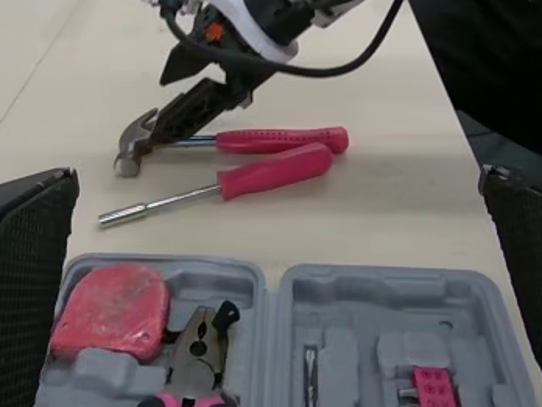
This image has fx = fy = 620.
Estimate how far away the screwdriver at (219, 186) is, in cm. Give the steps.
Physical size ~ 17.3 cm
Edges: (98, 221), (331, 155)
Size in the image = sqrt((331 - 98)**2 + (221 - 155)**2) = 242 px
Distance from the camera = focal length * physical size / size in the image = 620 * 17.3 / 242 = 44.3 cm
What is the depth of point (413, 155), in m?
0.47
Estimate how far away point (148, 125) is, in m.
0.48
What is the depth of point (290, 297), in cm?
34.1
